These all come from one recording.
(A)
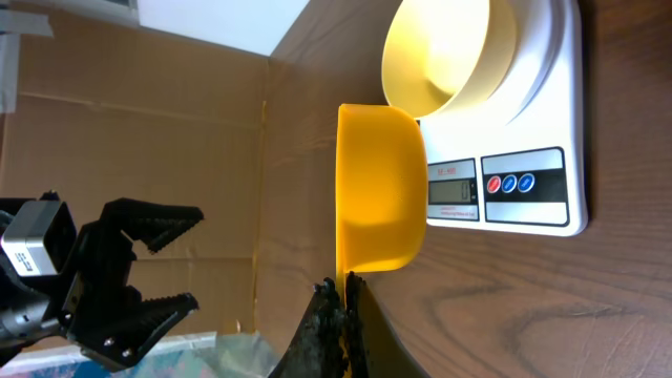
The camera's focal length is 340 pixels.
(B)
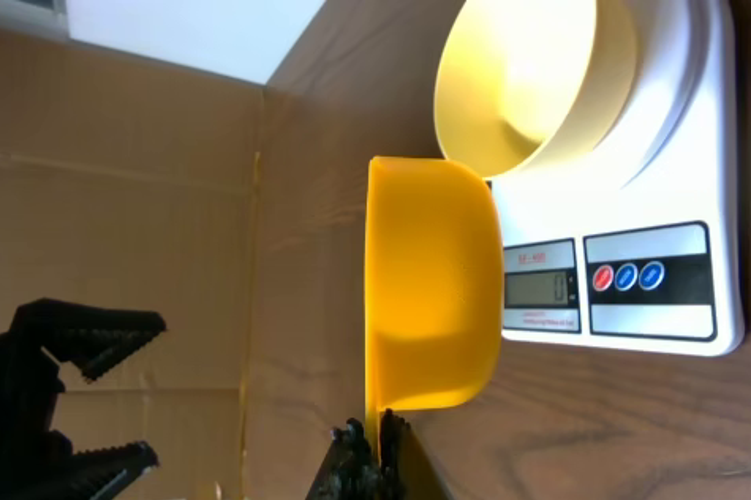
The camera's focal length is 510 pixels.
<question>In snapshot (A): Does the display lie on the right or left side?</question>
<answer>right</answer>
